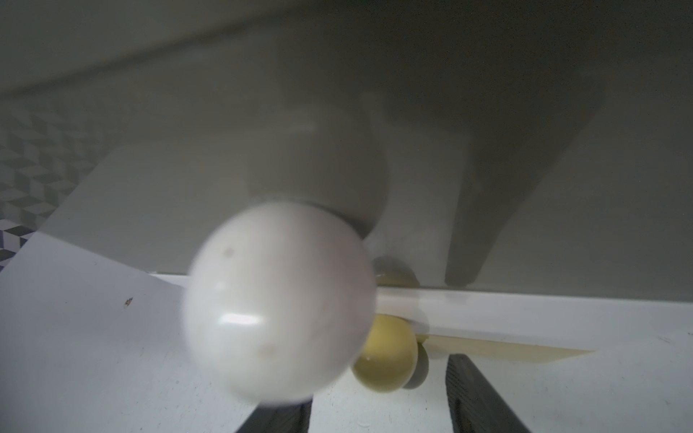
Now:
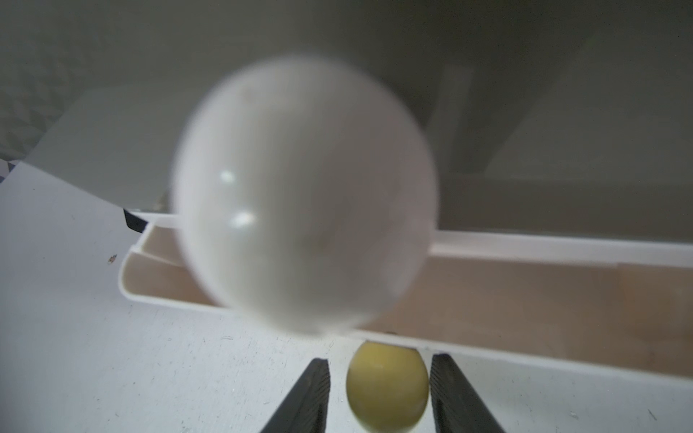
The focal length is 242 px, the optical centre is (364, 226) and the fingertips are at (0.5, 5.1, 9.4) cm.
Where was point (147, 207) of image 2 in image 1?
[164, 270]
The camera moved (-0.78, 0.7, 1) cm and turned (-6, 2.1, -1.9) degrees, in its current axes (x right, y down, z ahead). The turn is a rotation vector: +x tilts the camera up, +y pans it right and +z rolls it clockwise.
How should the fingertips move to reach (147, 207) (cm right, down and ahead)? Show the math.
Same point in image 1: (164, 270)
Lens distortion: small, but non-square pixels can throw off triangulation
Depth by eye ≈ 7.5 cm
Right of the camera = (x - centre x) × depth / focal length = (147 - 364) × 7.5 / 242 = -6.7 cm
Down from the camera = (y - centre y) × depth / focal length = (207 - 226) × 7.5 / 242 = -0.6 cm
From the fingertips = (right, down, depth) - fingertips = (-6.7, -0.6, 7.5) - (0.5, 5.1, 9.4) = (-7.2, -5.7, -1.9) cm
Between the fingers? no
